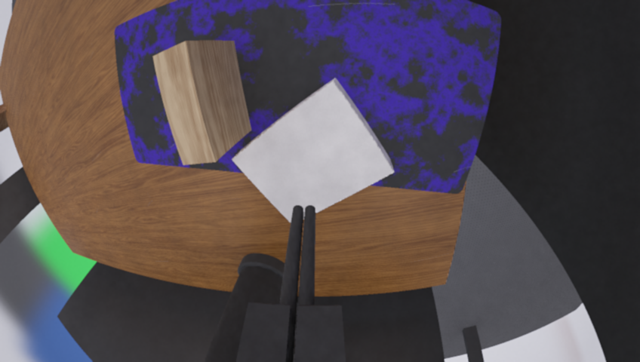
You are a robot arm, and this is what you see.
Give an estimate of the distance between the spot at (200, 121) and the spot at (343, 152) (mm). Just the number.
120
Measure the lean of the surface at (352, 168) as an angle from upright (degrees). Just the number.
90
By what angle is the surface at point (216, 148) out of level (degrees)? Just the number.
89
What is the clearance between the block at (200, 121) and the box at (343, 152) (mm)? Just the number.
9
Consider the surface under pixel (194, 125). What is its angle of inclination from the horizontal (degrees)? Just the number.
0
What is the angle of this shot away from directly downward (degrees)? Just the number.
32
